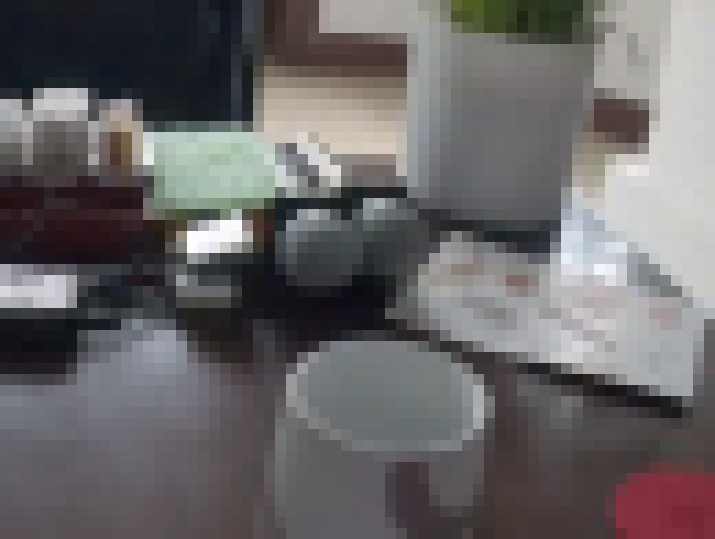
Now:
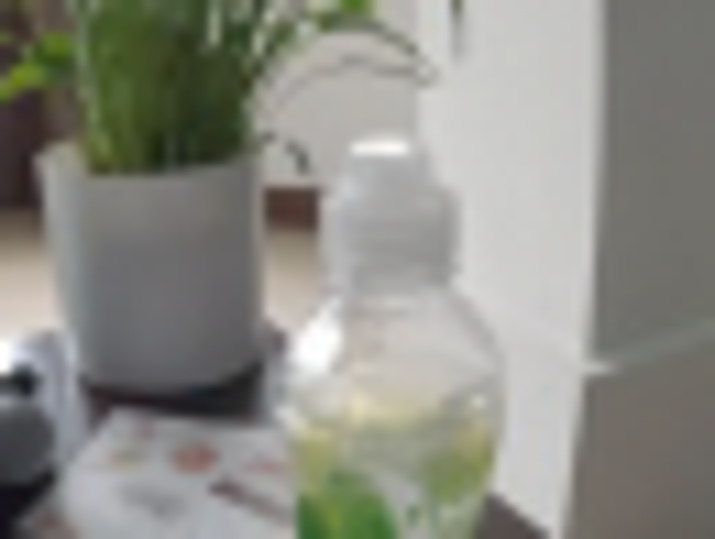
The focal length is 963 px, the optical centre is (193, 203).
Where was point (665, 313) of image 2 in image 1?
out of view
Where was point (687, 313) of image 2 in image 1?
out of view
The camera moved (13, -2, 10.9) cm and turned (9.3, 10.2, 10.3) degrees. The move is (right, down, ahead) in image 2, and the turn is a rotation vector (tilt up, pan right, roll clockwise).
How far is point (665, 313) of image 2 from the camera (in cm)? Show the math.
Match in image 1: out of view, so can't triangulate
Estimated depth ≈ 126.0 cm
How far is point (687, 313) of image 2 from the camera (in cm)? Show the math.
Match in image 1: out of view, so can't triangulate
Estimated depth ≈ 127.4 cm
